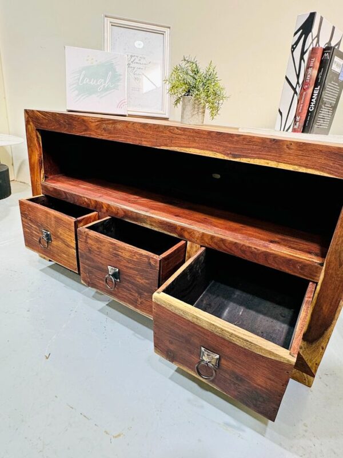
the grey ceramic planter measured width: 8.9 cm
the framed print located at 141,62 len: 38.2 cm
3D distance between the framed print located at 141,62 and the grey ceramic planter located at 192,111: 42.8 cm
